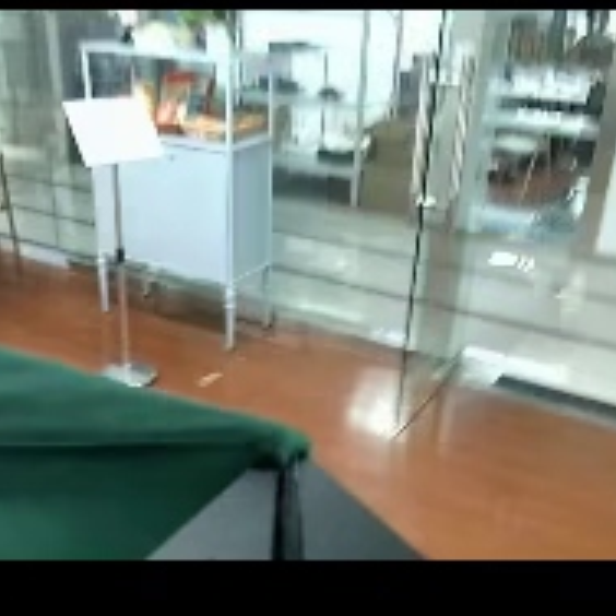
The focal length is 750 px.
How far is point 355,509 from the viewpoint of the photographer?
0.506ft

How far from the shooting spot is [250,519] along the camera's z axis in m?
0.15

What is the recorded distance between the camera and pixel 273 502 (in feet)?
0.53

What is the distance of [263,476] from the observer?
0.17 m

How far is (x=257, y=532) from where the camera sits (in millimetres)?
142

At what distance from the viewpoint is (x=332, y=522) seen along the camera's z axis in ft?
0.48

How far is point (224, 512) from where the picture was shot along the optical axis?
0.489ft
